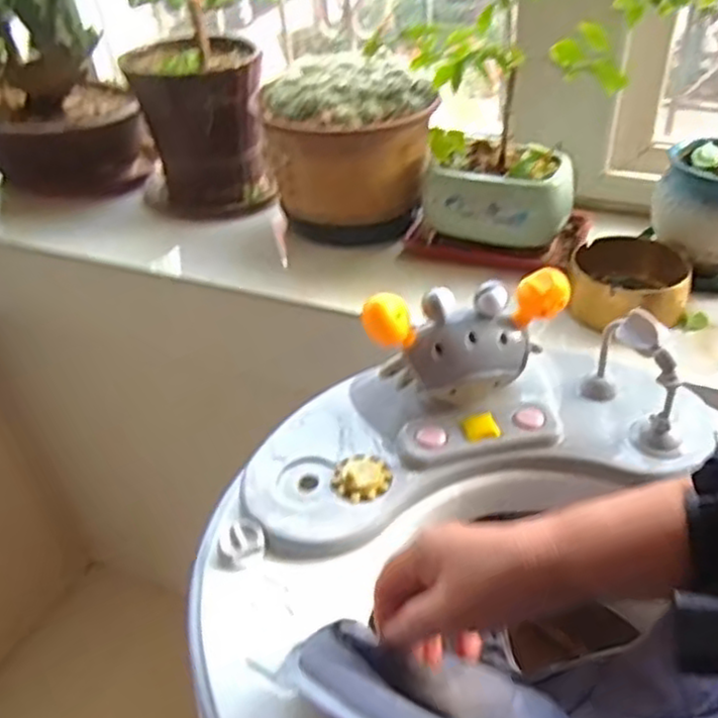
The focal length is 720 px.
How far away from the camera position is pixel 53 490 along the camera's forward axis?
1.66 meters

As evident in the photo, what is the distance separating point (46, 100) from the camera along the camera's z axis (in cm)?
122.3

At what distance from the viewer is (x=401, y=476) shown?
1.879 feet

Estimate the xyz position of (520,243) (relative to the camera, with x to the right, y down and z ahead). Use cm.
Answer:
(21.1, -14.9, 93.2)

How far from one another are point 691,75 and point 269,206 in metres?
0.66

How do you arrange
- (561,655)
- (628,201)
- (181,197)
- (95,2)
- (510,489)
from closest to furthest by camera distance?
(510,489) < (561,655) < (628,201) < (181,197) < (95,2)

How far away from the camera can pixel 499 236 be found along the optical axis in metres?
0.93

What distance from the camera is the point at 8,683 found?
1.62 meters

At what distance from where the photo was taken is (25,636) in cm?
166.7

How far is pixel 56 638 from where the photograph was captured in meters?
1.73

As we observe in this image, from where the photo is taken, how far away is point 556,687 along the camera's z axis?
0.62m

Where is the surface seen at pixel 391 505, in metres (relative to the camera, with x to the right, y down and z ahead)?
(0.026, 0.115, 0.557)

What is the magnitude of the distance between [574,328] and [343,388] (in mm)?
368

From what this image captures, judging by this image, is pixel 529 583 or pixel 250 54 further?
pixel 250 54

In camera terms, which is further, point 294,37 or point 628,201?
point 294,37

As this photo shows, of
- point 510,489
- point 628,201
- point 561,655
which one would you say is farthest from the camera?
point 628,201

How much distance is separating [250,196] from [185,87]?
189 millimetres

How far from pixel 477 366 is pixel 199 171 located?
0.70 m

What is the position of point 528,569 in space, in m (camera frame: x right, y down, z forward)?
(0.090, 0.111, 0.371)

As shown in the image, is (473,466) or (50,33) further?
(50,33)

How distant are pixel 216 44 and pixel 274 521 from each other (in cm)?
82.1

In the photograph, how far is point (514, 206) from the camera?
900 mm

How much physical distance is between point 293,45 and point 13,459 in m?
1.01
